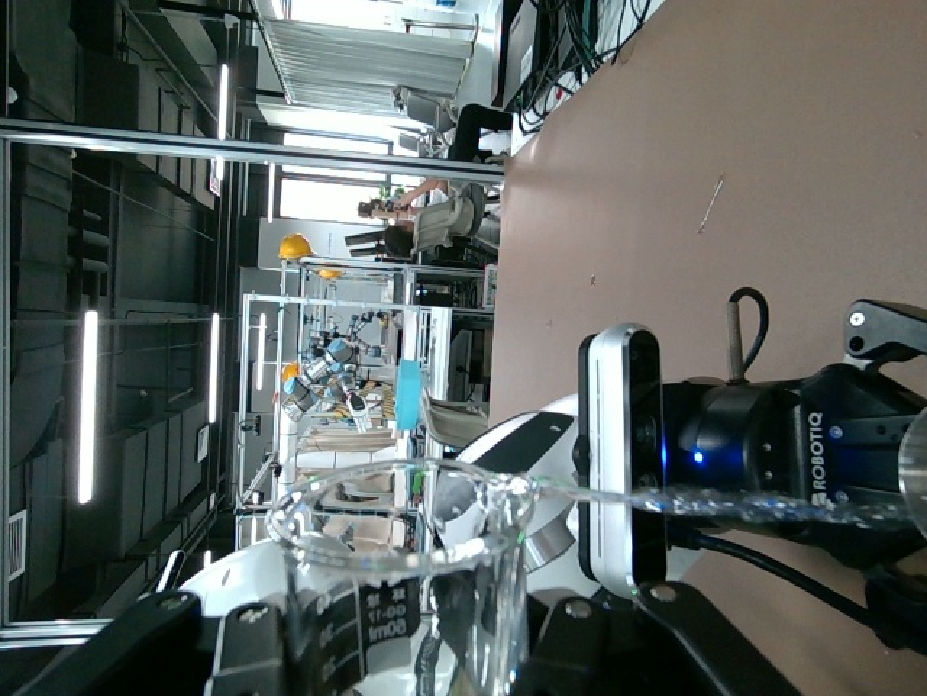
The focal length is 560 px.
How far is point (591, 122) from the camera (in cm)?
84.8
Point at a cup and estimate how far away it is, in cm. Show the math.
Pixel: (407, 601)
Endpoints: (288, 577), (525, 577)
Size in pixels = 525 - 288 = 237 px
Real size: about 4.6 cm
Distance = focal length * real size / size in pixels = 560 * 4.6 / 237 = 10.9 cm
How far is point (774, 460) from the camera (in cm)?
23.2
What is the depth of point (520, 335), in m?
1.19
